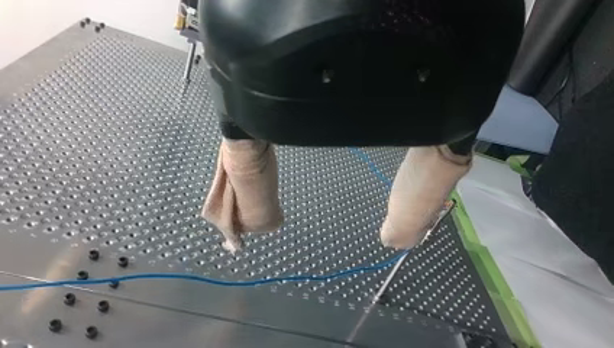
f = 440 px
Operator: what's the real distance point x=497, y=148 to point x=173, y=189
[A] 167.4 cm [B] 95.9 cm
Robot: B
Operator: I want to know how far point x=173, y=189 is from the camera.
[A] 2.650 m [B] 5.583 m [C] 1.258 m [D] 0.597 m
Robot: D
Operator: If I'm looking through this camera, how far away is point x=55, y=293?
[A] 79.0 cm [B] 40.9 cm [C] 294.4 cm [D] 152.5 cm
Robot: B
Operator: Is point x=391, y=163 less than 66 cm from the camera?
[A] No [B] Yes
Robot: A
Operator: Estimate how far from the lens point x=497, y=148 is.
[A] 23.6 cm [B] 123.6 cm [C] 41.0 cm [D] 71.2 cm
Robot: B
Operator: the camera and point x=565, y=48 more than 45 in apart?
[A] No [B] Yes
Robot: B
